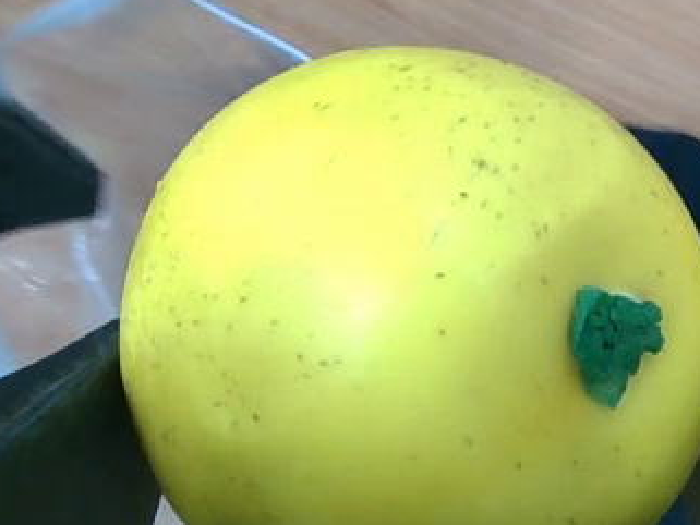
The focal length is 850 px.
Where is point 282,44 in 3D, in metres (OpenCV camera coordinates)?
(-0.041, -0.136, 0.532)

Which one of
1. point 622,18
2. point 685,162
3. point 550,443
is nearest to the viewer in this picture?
point 550,443

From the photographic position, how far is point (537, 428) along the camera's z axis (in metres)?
0.095

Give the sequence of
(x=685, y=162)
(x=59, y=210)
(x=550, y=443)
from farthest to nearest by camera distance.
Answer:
(x=685, y=162) > (x=59, y=210) > (x=550, y=443)

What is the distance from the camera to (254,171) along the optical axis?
103 mm

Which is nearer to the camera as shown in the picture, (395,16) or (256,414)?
(256,414)

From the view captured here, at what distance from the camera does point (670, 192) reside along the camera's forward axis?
110 millimetres

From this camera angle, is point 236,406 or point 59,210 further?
point 59,210

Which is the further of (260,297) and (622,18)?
(622,18)

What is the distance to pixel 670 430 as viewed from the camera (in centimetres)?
10.3

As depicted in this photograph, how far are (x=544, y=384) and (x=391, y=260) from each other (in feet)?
0.073

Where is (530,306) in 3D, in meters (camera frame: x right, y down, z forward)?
(0.020, 0.005, 0.095)

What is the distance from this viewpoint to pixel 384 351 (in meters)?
0.093

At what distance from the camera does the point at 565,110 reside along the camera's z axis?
0.107 meters

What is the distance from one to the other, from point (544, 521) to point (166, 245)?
0.185 feet

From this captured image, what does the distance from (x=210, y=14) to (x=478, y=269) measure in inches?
19.41

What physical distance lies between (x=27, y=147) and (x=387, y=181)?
207 mm

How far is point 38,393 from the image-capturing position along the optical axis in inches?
4.16

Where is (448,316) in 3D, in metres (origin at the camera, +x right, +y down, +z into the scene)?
(0.011, 0.006, 0.093)

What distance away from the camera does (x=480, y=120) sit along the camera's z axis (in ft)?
0.332

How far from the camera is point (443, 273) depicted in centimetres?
9.4
